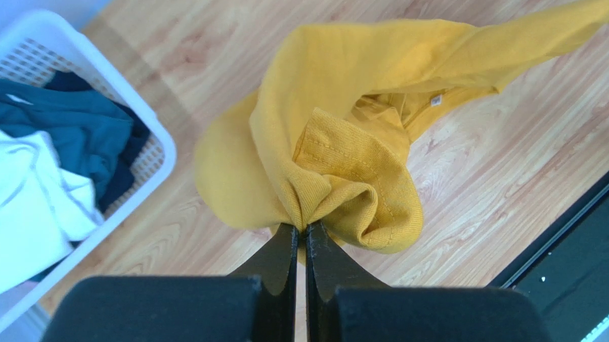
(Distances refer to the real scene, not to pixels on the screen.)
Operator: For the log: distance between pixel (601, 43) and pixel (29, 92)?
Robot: About 81.2 cm
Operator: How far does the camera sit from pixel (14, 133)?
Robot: About 43.2 cm
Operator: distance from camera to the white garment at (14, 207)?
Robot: About 40.9 cm
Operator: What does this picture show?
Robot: A dark two-fingered gripper is pinching a piece of fabric above a floor-like wooden surface, with a basket of folded or heaped clothes to the left.
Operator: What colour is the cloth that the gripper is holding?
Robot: Mustard yellow
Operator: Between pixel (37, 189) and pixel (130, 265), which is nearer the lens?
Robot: Pixel (37, 189)
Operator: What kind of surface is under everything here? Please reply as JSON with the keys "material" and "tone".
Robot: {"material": "wood or wood-look", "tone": "light brown"}
